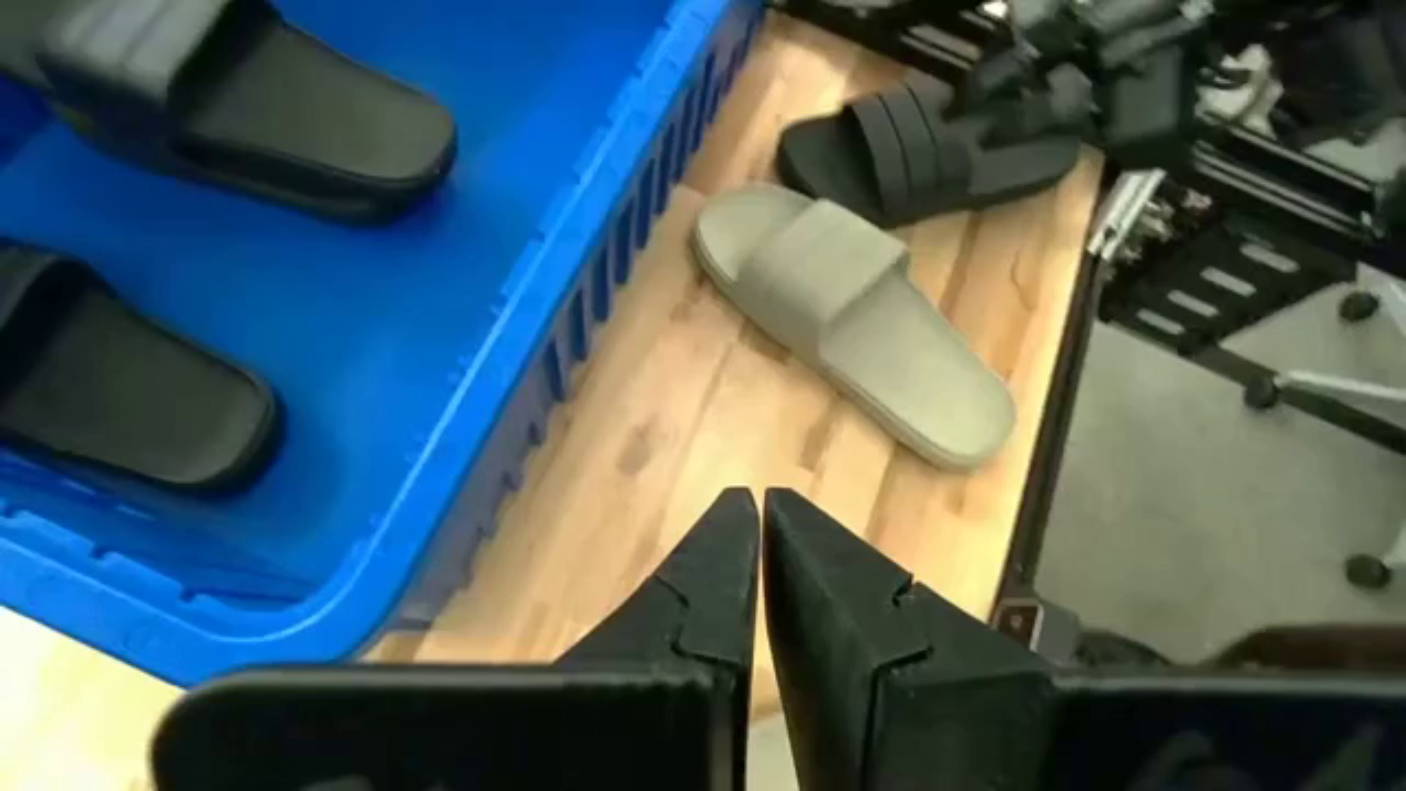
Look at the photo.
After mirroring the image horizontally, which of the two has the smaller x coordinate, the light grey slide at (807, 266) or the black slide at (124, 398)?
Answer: the light grey slide
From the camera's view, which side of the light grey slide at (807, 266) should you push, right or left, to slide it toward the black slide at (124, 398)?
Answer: right
